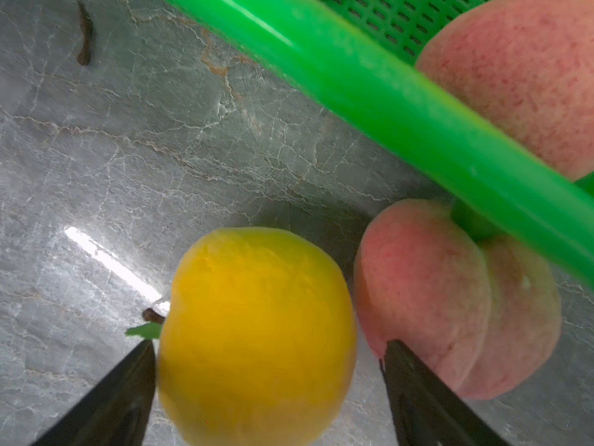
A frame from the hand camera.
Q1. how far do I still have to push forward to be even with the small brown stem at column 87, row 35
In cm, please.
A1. about 10.3 centimetres

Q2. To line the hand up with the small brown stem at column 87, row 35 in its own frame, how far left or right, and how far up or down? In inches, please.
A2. left by 3.8 inches; up by 3.7 inches

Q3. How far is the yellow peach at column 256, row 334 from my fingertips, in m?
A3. about 0.015 metres

